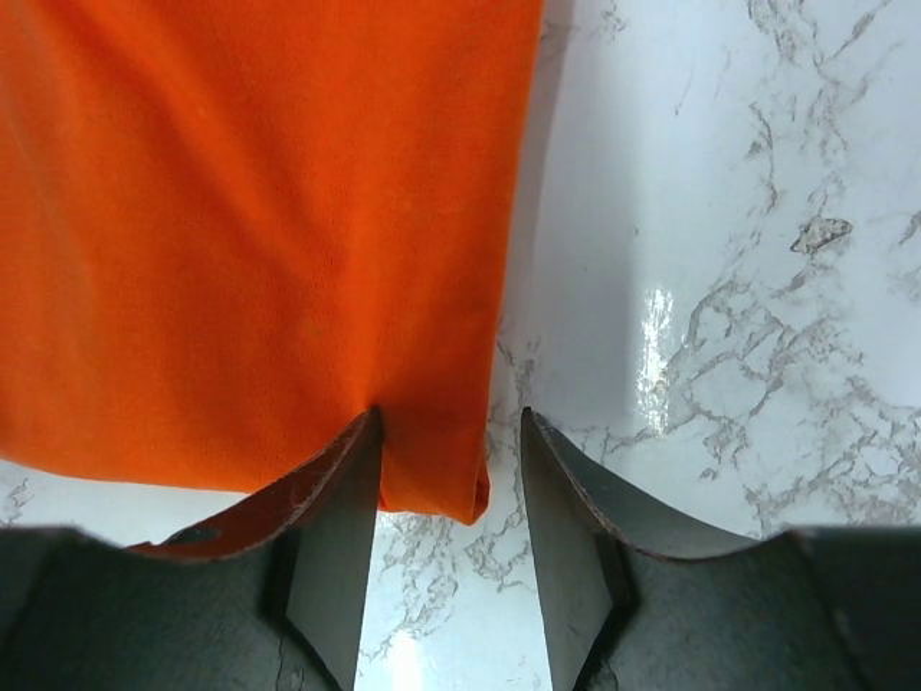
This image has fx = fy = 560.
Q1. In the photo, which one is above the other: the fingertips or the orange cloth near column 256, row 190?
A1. The orange cloth near column 256, row 190.

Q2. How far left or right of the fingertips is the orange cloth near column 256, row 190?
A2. Left by 4.8 cm.

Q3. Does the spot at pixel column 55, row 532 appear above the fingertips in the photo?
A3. No.

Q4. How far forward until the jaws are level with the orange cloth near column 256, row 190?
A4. Approximately 4.1 cm.

